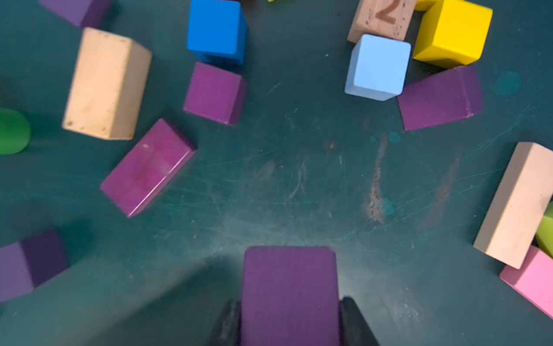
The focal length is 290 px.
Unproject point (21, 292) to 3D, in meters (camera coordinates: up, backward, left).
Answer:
(-0.068, -0.188, 0.156)

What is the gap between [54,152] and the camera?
212 millimetres

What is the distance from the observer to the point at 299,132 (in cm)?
20.6

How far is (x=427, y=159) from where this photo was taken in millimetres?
205

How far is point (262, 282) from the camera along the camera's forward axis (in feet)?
0.286

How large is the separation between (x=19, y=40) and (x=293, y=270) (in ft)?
0.822

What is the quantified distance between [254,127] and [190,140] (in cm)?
4.6

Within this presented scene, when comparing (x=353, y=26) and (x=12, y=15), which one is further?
(x=12, y=15)

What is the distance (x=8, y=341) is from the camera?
222 millimetres

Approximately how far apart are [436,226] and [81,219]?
9.90 inches

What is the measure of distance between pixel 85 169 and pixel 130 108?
56mm

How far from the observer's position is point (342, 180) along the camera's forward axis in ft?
0.681

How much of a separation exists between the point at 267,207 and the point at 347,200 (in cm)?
5.7

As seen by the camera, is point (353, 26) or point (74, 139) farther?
point (74, 139)

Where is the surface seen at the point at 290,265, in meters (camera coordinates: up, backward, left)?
(-0.025, -0.089, -0.004)

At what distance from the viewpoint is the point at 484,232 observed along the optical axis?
0.660 ft

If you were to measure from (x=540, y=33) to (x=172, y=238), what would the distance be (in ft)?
0.958

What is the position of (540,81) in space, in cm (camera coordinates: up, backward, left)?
(6.0, -19.9, -18.5)

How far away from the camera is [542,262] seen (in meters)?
0.192

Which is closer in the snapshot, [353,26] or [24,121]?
[353,26]

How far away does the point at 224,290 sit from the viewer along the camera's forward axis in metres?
0.215
